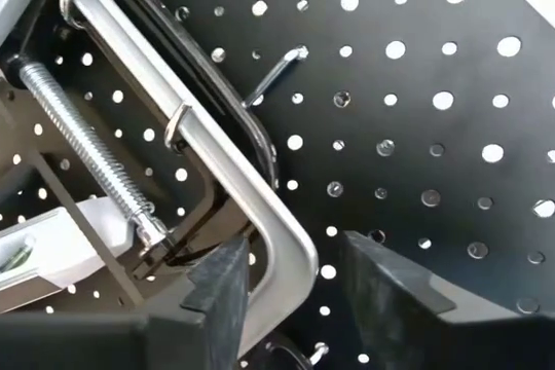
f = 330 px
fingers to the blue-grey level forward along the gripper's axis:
2.6 centimeters
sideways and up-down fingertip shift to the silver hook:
0.5 centimeters left / 5.2 centimeters up
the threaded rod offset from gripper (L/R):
8.7 centimeters left
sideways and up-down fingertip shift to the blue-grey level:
11.2 centimeters left / 2.0 centimeters down
